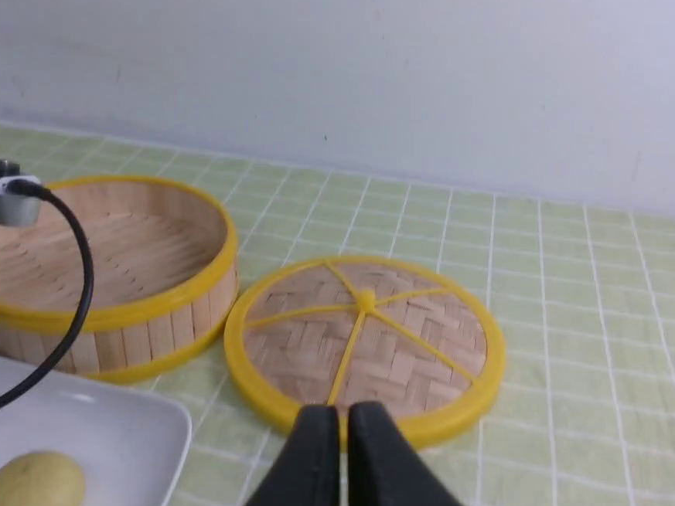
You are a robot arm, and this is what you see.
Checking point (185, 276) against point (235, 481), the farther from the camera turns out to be point (185, 276).
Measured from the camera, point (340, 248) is seven hundred fifteen millimetres away.
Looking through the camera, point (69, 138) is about nine hundred millimetres away.
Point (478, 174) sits eight hundred thirty-three millimetres from the camera.
